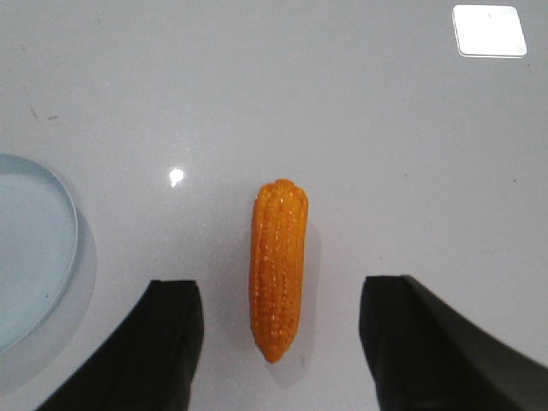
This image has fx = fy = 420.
**Question:** With the plate at pixel [38, 220] as the goal, is the required motion of the corn to the left or to the right in the image?
**Answer:** left

**Question:** is the corn more than 0.03 m across
True or false?
**Answer:** true

